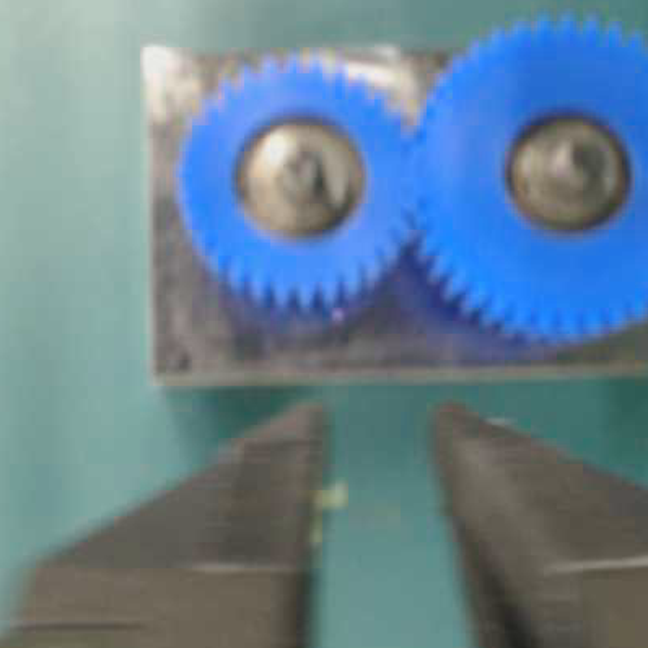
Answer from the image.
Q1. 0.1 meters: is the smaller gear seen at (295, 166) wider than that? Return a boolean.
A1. false

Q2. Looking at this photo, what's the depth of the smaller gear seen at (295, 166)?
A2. 0.271 meters

